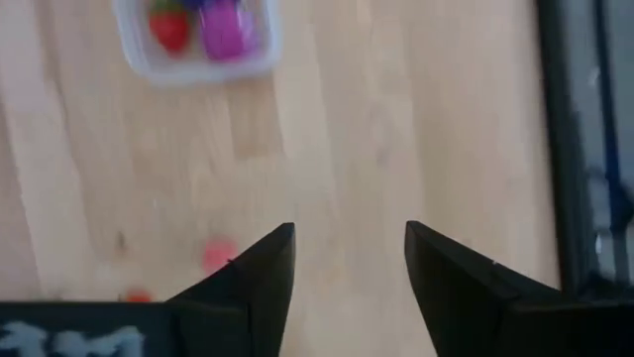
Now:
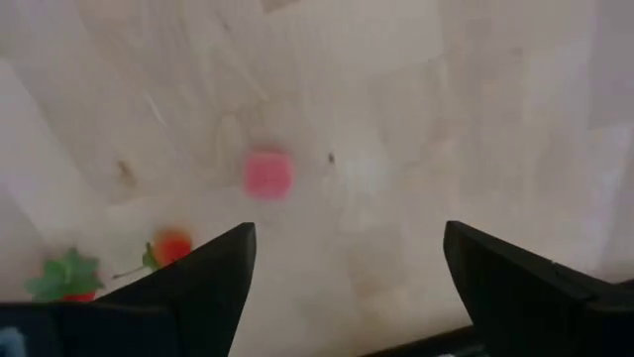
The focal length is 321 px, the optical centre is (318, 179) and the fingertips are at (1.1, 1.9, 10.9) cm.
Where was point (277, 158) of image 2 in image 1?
[226, 246]
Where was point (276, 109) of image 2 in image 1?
[232, 217]
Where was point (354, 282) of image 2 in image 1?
out of view
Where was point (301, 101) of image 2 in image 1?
[249, 215]
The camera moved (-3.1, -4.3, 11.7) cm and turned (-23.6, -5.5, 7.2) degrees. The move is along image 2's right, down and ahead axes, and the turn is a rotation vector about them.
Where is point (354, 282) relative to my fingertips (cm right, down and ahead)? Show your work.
Same point in image 1: out of view, so can't triangulate
Estimated depth ≈ 26.1 cm
Right of the camera = (x - centre x) · depth / focal length = (354 - 318) · 26.1 / 321 = 2.9 cm
Down from the camera = (y - centre y) · depth / focal length = (282 - 179) · 26.1 / 321 = 8.4 cm
From the fingertips = (right, down, depth) - fingertips = (2.9, 8.4, 26.1) - (1.1, 1.9, 10.9) = (1.8, 6.5, 15.2) cm
Between the fingers? no
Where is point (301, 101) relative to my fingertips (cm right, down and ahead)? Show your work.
Same point in image 1: (249, 215)
Lens distortion: small
With the camera's turn undone = (249, 215) rotated by (23.6, 5.5, -7.2) degrees = (276, 87)
Parallax in x = 276 - 301 = -25 px
Pixels from centre = 276 - 318 = -42 px
Depth = (focal length · move right - pixels from centre · move ahead) / parallax = (321 · (-3.1) - (-42) · 11.7) / (-25) = (-995.1 - (-491.4)) / (-25) = -503.7 / (-25) = 20.1 cm
Right of the camera = (x - centre x) · depth / focal length = (301 - 318) · 20.1 / 321 = -1.1 cm
Down from the camera = (y - centre y) · depth / focal length = (101 - 179) · 20.1 / 321 = -4.9 cm
From the fingertips = (right, down, depth) - fingertips = (-1.1, -4.9, 20.1) - (1.1, 1.9, 10.9) = (-2.2, -6.8, 9.2) cm
Between the fingers? no
